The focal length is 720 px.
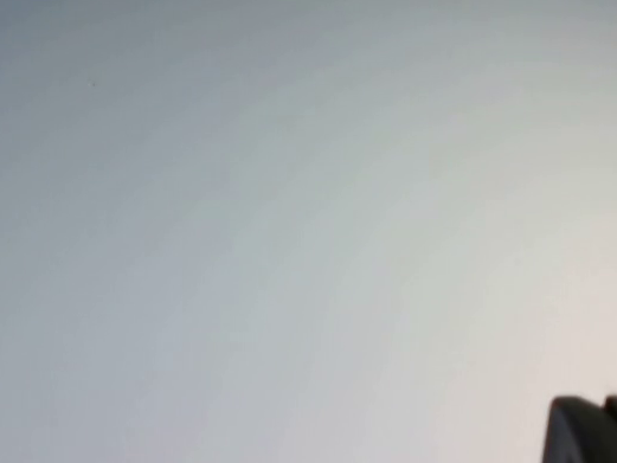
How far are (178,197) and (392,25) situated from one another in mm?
189

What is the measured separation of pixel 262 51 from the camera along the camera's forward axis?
47.6cm

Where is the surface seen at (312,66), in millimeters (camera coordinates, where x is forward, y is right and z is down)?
(477, 2, -108)

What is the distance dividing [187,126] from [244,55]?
0.063 meters

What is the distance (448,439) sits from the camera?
16.13 inches

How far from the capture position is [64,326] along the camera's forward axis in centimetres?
40.9

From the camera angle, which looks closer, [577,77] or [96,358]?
[96,358]

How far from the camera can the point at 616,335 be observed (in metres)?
0.439

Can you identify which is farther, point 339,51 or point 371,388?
point 339,51

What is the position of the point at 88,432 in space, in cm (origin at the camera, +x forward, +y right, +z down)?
(39.2, -12.0, 11.0)

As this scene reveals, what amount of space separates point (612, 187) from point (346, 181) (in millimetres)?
175

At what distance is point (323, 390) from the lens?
41.2 cm

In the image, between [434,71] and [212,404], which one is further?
[434,71]

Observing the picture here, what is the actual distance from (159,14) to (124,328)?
208 mm

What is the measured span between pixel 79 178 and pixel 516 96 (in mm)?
287

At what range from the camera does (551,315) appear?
439 mm

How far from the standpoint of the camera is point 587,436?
0.098 metres

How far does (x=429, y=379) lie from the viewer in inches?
16.53

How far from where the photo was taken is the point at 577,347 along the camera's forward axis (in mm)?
434

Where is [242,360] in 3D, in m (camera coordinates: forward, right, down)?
(0.413, -0.038, 0.075)

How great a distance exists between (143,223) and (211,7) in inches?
6.12
